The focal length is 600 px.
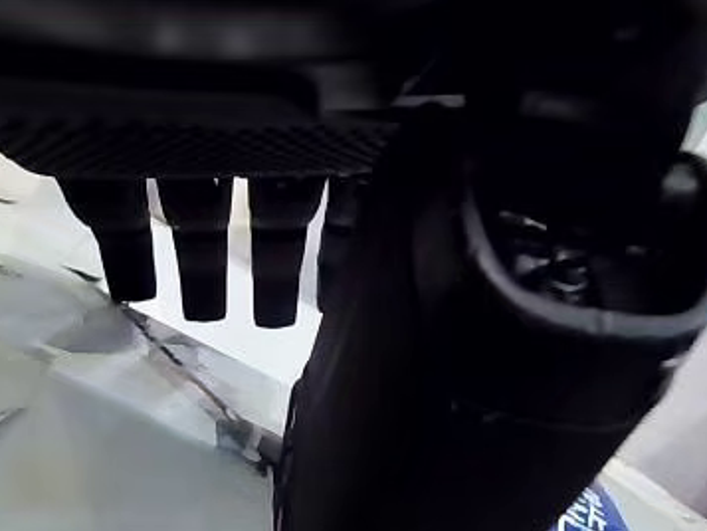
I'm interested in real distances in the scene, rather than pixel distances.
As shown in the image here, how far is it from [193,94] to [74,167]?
0.030 m

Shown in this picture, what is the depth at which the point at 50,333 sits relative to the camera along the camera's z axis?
13.3cm

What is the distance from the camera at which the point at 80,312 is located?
0.515 feet

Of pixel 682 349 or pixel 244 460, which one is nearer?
pixel 682 349

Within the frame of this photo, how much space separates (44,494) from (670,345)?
0.124 metres

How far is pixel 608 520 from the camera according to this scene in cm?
15.0

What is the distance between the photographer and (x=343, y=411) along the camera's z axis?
0.050 m

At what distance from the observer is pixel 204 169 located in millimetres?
81

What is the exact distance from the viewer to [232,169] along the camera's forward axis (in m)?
0.082

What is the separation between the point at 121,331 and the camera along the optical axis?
16.2 centimetres

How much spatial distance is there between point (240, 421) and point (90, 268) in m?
0.096

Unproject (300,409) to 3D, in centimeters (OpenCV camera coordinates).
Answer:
(-0.5, 1.5, 6.0)

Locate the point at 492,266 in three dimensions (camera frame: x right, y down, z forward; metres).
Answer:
(0.009, 0.000, 0.042)

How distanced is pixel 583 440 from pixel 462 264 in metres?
0.017

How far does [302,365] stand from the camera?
8.98 inches

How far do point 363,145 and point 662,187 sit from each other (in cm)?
3.3

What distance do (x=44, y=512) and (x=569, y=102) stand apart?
12.6cm

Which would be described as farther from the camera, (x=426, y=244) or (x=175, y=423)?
(x=175, y=423)

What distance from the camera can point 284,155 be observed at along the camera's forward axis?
0.077 metres

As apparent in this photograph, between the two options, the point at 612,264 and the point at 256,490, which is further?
the point at 256,490

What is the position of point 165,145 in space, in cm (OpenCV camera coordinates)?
(-2.2, -1.4, 7.2)
